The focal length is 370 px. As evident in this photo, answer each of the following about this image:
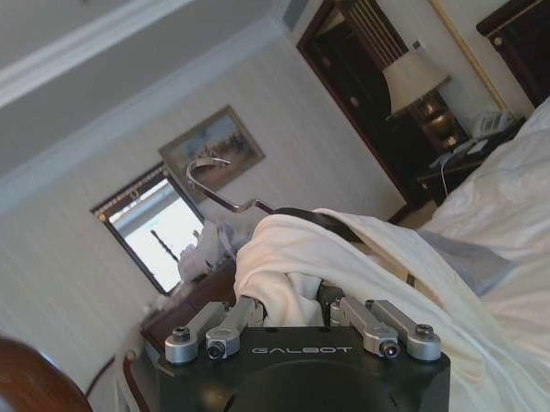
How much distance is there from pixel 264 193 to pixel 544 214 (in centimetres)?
251.8

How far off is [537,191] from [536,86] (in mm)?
1152

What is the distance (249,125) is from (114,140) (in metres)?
1.22

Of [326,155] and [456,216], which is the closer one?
[456,216]

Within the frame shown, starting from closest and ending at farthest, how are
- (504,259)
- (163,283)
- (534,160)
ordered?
(504,259) → (534,160) → (163,283)

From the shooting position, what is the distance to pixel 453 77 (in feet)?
8.11

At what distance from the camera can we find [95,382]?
287.5cm

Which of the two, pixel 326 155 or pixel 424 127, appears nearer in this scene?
pixel 424 127

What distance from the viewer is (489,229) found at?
128.8cm

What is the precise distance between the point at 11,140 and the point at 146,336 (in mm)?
1652

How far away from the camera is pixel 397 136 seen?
146.48 inches

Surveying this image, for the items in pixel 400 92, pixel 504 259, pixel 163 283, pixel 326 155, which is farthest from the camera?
pixel 326 155

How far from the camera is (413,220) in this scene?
3570mm

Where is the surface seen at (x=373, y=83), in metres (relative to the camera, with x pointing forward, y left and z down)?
(3.589, -0.963, -1.203)

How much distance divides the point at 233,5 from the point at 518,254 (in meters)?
2.81

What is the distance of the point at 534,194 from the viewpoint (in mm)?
1263

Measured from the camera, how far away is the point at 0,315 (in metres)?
2.77

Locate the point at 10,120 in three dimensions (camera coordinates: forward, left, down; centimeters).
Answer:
(224.7, 165.2, -53.7)

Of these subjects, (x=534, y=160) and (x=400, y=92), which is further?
(x=400, y=92)

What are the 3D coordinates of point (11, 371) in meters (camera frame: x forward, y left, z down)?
(0.263, 0.195, 0.123)

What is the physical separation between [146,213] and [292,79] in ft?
6.31

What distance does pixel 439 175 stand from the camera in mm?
2327

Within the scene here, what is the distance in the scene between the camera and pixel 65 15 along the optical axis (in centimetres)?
201.4
